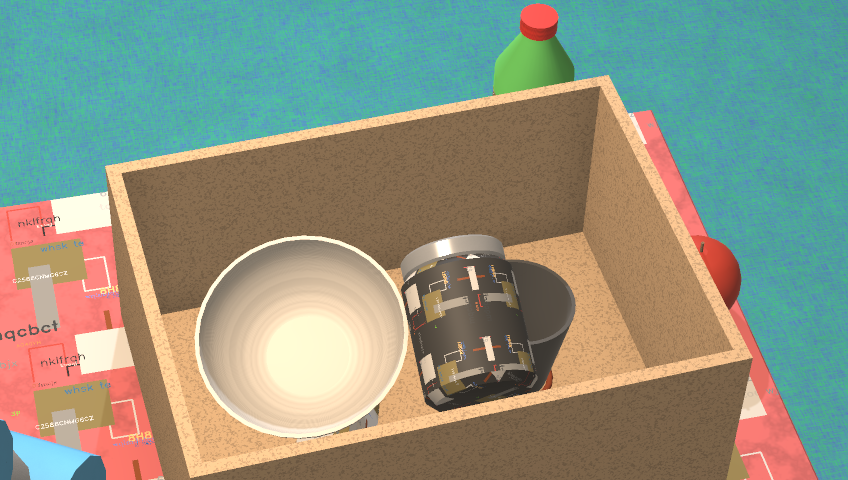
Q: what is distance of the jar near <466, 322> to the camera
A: around 5 feet
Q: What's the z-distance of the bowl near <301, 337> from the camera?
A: around 5 feet
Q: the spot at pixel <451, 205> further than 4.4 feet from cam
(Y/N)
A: Y
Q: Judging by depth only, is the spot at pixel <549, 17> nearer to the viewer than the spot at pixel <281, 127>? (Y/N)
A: Y
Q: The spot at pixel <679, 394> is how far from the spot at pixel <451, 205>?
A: around 1 foot
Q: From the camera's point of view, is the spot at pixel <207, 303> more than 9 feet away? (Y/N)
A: N
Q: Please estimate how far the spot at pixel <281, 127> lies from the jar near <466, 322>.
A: around 5 feet
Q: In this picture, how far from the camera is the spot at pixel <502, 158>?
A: around 6 feet
